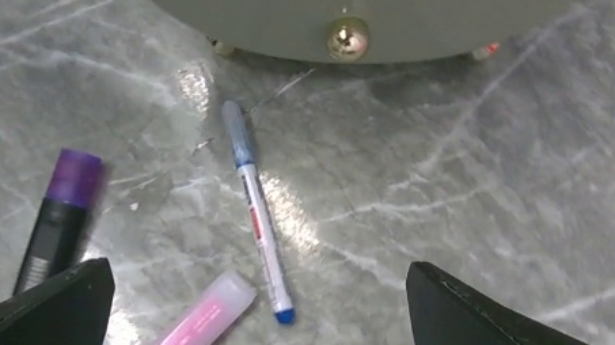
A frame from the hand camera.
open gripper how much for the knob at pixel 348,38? roughly 20 millimetres
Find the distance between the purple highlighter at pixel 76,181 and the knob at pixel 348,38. roughly 175 millimetres
